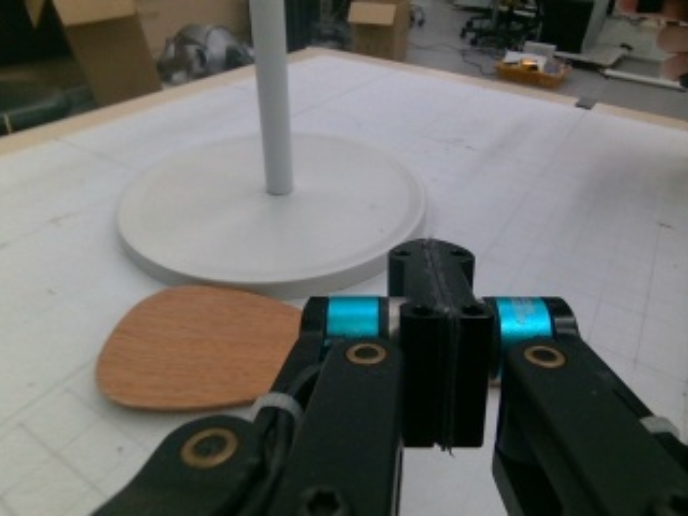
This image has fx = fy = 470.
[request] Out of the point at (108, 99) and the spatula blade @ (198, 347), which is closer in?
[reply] the spatula blade @ (198, 347)
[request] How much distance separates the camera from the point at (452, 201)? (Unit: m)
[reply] 0.347 m
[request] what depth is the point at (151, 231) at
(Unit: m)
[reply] 0.287 m
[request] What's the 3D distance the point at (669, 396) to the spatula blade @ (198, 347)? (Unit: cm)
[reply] 21.7 cm
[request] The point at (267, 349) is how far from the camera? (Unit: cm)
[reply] 21.7 cm
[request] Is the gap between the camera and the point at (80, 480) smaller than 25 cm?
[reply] yes
